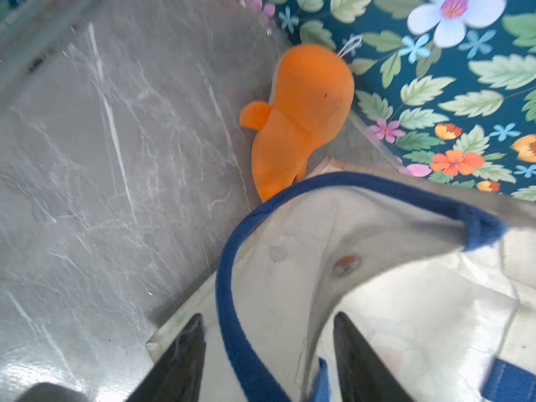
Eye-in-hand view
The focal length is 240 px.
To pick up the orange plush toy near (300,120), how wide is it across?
3.4 inches.
